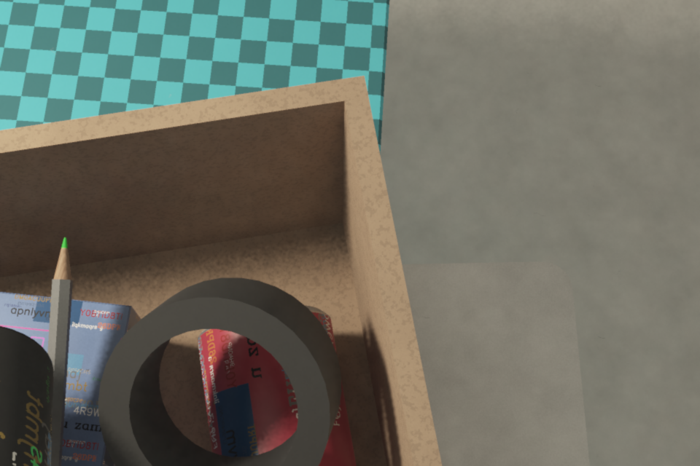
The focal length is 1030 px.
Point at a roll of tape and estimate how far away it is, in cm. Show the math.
Pixel: (240, 312)
Edge pixels: (103, 371), (340, 371)
Size in pixels = 340 − 103 = 237 px
True size ≈ 10.8 cm
Distance = focal length × true size / size in pixels = 1030 × 10.8 / 237 = 46.9 cm
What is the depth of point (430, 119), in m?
1.327
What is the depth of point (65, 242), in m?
0.503
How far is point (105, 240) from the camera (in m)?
0.589
